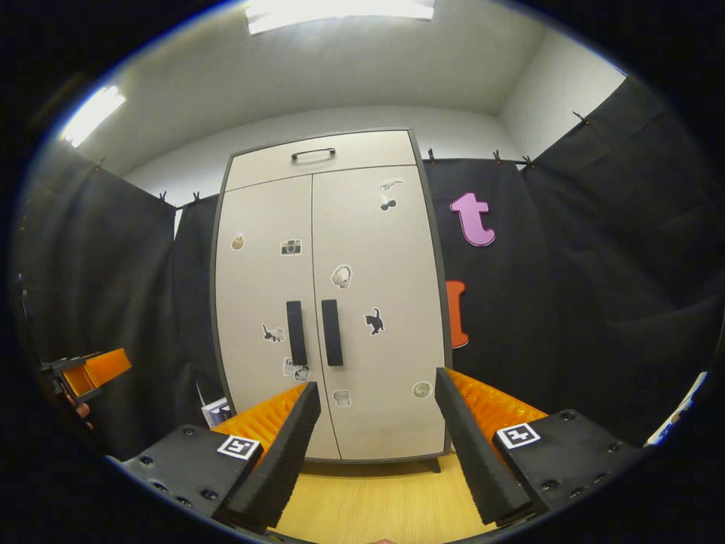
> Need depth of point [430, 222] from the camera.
50cm
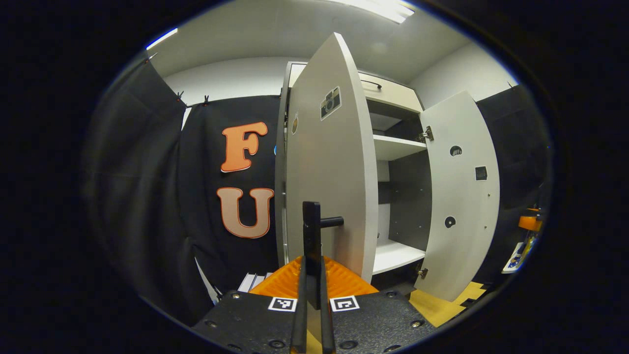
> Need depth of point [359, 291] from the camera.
7cm
